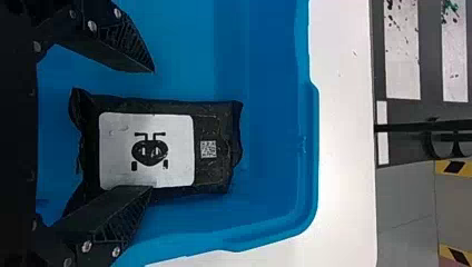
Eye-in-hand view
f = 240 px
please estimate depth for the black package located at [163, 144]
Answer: 18.0 centimeters.
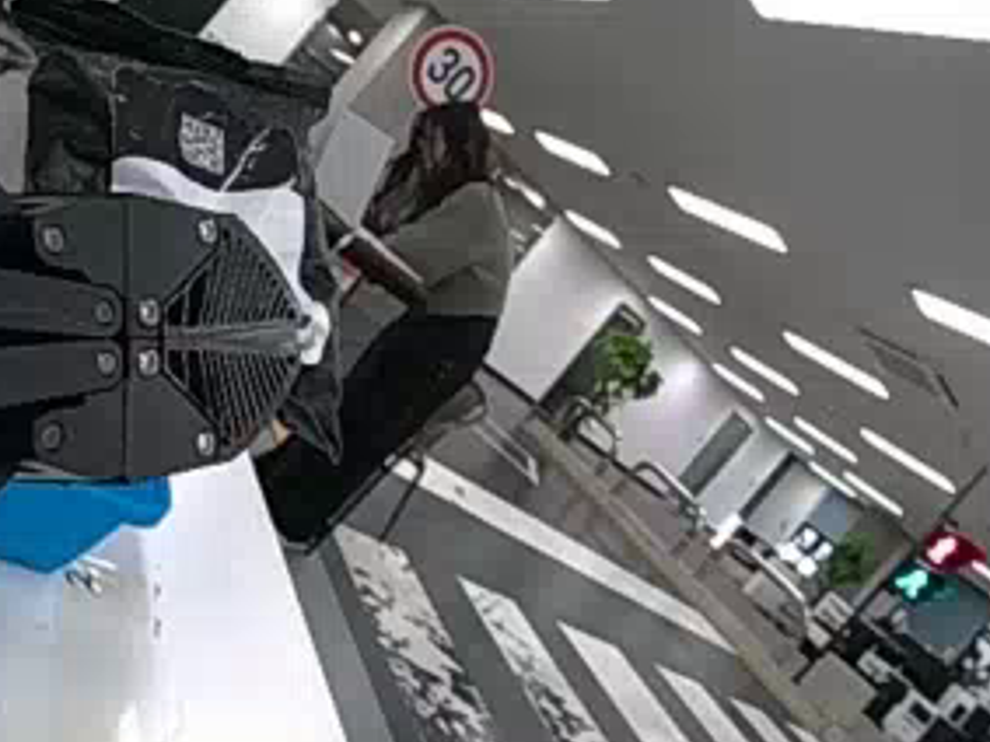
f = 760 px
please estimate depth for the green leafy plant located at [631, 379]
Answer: 701.9 centimeters.
